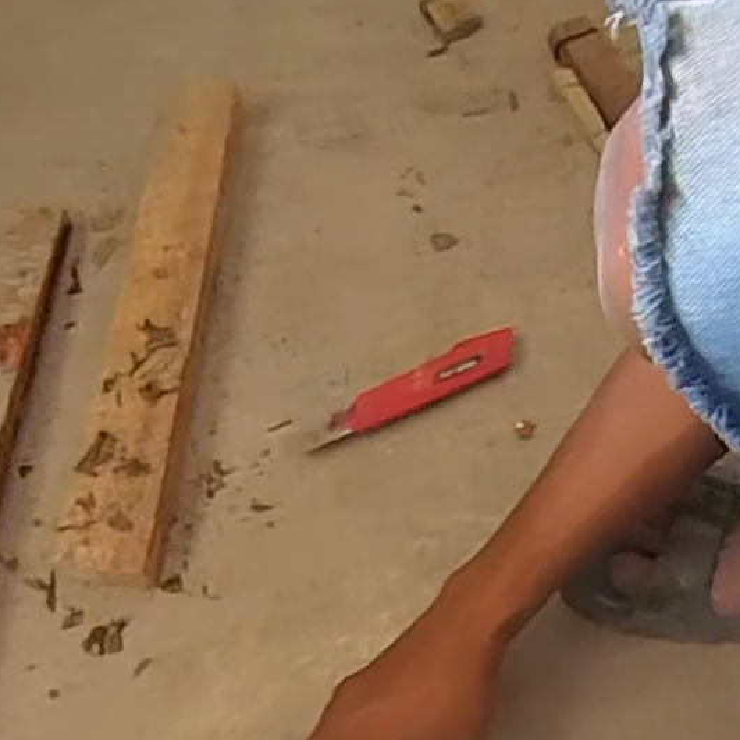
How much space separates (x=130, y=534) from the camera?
0.600 m

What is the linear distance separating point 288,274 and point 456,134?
0.194m

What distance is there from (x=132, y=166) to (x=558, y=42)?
1.241 feet

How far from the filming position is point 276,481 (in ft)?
2.133

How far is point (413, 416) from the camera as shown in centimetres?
66.3

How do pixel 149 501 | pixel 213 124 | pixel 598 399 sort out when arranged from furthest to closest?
pixel 213 124
pixel 149 501
pixel 598 399

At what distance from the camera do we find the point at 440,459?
2.139 ft

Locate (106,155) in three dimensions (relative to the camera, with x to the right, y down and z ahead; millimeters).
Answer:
(-220, -180, 803)

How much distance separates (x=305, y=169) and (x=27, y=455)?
12.25 inches

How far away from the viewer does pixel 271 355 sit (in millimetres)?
701

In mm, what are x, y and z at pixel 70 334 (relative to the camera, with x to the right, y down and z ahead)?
(-223, -26, 716)

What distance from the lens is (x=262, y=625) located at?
1.980 ft

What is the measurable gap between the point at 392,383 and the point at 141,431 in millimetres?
173

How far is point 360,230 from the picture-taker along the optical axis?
0.752 metres

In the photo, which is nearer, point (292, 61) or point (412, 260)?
point (412, 260)

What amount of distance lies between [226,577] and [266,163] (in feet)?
1.122

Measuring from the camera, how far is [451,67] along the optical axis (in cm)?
82.4

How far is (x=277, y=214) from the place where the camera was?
75.4cm

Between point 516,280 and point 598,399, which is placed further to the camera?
point 516,280

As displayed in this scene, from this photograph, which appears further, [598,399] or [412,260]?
[412,260]

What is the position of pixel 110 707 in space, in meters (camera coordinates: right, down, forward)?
(-0.159, 0.207, 0.586)

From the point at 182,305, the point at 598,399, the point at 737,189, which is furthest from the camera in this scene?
the point at 182,305

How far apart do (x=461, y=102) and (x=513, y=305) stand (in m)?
0.207
